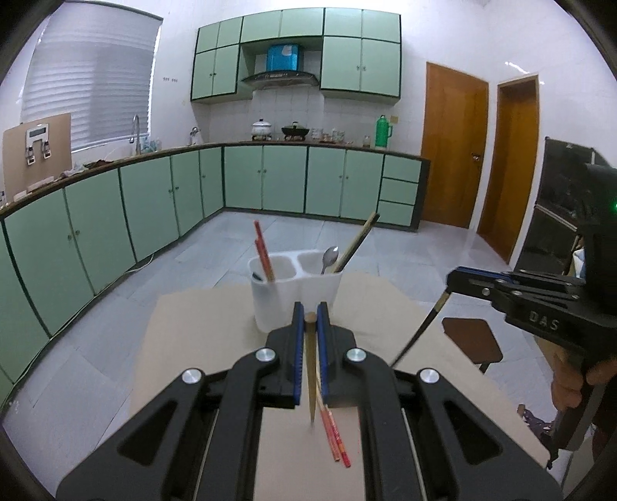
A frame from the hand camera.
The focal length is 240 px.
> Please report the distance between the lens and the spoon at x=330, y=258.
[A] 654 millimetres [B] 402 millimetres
[B] 402 millimetres
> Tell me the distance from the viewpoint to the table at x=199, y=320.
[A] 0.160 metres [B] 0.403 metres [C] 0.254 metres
[B] 0.403 metres
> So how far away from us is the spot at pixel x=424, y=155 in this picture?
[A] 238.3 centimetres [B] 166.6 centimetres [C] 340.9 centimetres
[A] 238.3 centimetres
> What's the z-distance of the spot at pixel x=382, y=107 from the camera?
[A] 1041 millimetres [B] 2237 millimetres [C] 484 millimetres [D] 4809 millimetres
[B] 2237 millimetres
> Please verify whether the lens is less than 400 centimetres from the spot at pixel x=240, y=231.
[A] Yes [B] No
[A] Yes
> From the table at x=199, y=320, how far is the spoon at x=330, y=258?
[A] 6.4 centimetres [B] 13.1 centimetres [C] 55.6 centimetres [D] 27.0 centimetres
[D] 27.0 centimetres
